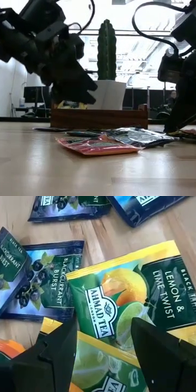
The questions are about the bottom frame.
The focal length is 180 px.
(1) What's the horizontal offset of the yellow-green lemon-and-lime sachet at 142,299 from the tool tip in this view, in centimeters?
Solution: right 1.9
